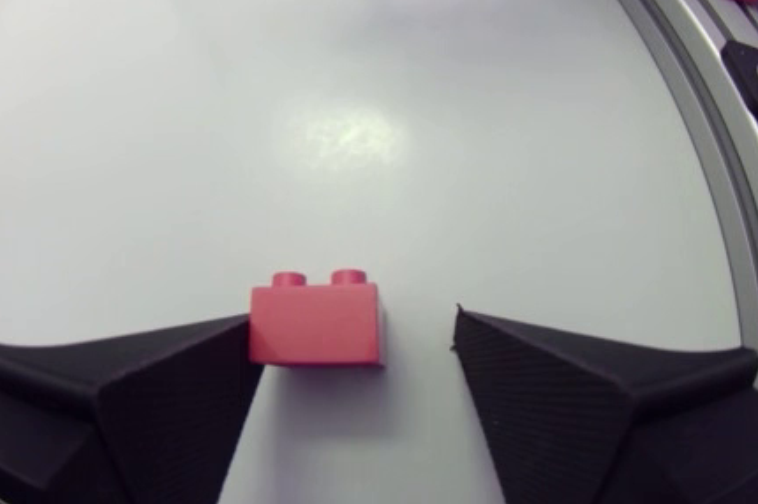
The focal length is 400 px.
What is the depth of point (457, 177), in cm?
13.6
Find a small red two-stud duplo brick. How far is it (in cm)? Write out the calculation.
Location: (318, 319)
Edges: (316, 284), (316, 365)
Size in pixels = 365 − 284 = 81 px
Physical size ≈ 2.0 cm
Distance = focal length × physical size / size in pixels = 400 × 2.0 / 81 = 9.9 cm
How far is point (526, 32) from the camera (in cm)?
16.1
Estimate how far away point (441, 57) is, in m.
0.16
